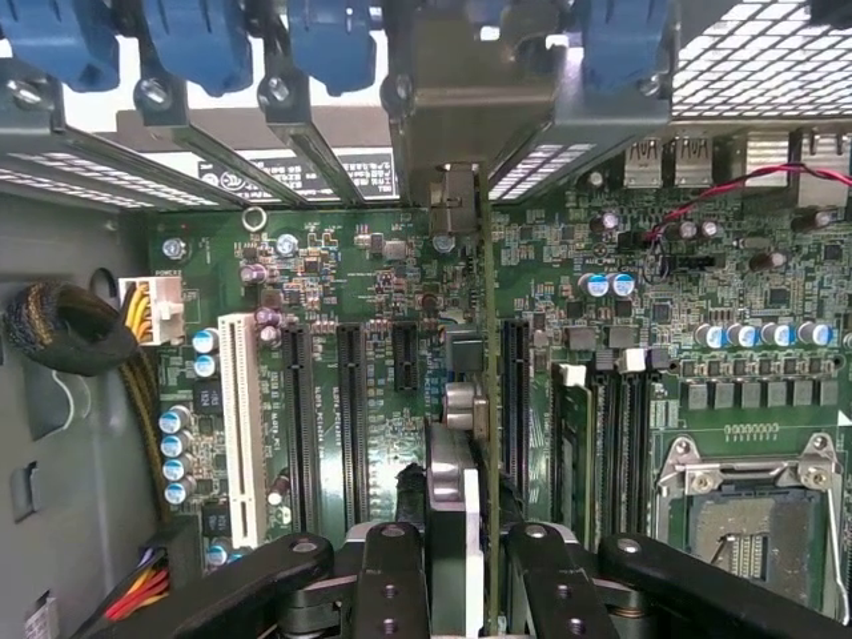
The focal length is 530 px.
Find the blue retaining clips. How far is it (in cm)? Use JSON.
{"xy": [332, 40], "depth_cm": 7.4}
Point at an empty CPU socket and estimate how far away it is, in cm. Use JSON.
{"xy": [747, 499], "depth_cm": 20.7}
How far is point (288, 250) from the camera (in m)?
0.194
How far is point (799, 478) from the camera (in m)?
0.205
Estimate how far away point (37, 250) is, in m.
0.146
